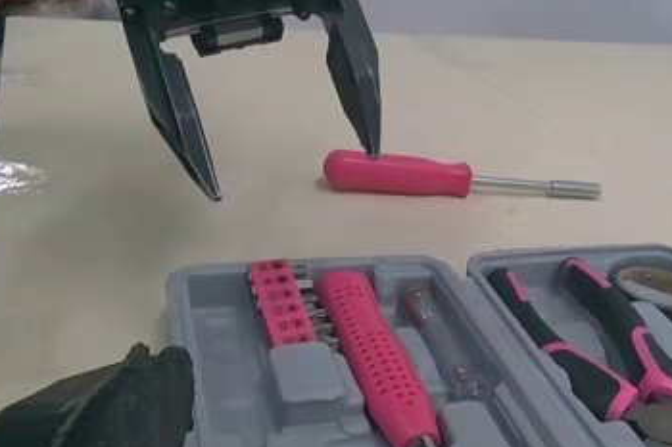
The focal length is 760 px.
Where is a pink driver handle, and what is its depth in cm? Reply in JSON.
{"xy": [398, 401], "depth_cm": 24.7}
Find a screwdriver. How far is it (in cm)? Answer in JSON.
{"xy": [398, 173], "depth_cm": 43.2}
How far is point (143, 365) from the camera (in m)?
0.085
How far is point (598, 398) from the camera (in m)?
0.269
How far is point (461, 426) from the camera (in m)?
0.245
